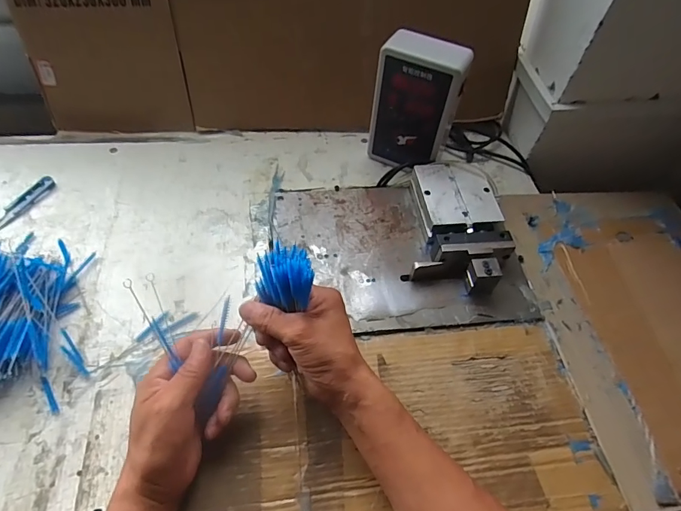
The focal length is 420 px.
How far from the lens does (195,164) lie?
0.638 meters

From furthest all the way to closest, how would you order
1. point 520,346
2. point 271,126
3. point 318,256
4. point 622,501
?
point 271,126 → point 318,256 → point 520,346 → point 622,501

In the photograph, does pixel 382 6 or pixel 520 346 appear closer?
pixel 520 346

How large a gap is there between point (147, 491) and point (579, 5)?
71.7 centimetres

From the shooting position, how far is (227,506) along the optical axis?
375 mm

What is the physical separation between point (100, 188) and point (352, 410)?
487 millimetres

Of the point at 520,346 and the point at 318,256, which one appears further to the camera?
the point at 318,256

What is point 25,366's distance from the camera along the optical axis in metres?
0.430

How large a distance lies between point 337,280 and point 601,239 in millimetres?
384

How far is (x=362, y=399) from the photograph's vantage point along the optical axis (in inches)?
13.86

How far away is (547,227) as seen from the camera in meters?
0.590

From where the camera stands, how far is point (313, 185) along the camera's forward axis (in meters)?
0.626

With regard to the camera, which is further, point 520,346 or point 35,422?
point 520,346

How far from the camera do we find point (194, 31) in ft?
2.001

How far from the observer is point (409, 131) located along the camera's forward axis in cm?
59.6

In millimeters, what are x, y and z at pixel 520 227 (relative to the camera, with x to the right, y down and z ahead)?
(256, -40, 590)

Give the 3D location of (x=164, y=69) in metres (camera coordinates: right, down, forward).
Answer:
(-0.269, -0.286, 0.637)

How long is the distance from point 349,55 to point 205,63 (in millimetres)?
221

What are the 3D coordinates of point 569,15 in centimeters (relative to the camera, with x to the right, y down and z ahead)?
(30.7, -32.1, 55.7)

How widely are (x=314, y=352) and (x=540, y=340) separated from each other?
0.290 metres

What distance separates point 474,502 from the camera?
328 millimetres

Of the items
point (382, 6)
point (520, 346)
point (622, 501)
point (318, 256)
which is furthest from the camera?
point (382, 6)

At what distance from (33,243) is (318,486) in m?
0.461
